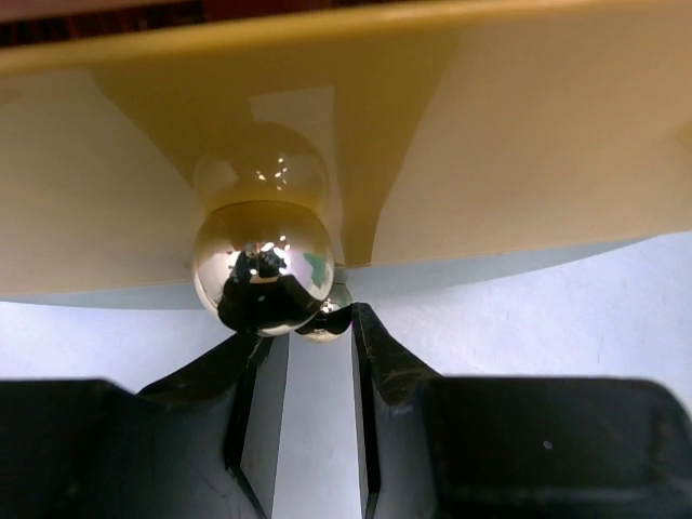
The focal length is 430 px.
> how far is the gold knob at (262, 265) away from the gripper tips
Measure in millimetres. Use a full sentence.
The distance separating the gold knob at (262, 265) from the fingertips is 70 mm.
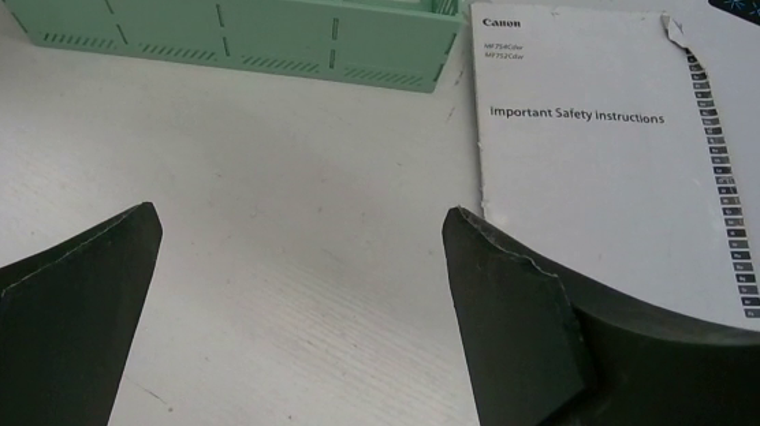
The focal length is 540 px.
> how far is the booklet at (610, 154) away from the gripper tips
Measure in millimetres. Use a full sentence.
The distance separating the booklet at (610, 154) from the fingertips is 322 mm.
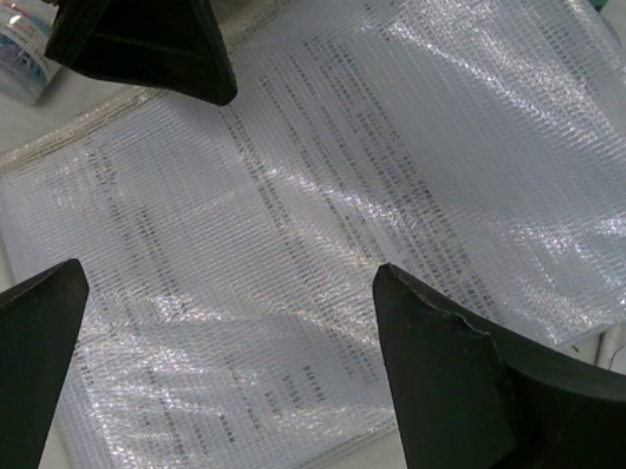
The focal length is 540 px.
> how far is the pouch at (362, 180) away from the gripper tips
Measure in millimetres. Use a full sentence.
The distance separating the pouch at (362, 180) from the fingertips is 150 mm.
